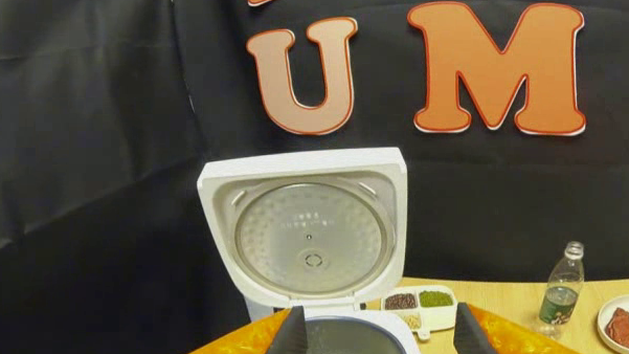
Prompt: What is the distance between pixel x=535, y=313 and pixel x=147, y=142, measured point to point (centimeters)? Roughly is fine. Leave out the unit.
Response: 105

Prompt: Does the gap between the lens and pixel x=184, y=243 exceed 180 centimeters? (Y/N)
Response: N

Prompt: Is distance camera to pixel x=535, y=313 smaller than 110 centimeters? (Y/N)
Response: Y

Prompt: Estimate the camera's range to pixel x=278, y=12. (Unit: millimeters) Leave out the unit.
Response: 800

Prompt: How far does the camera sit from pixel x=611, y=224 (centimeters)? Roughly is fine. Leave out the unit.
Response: 49

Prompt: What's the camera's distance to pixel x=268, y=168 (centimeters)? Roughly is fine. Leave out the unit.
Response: 36

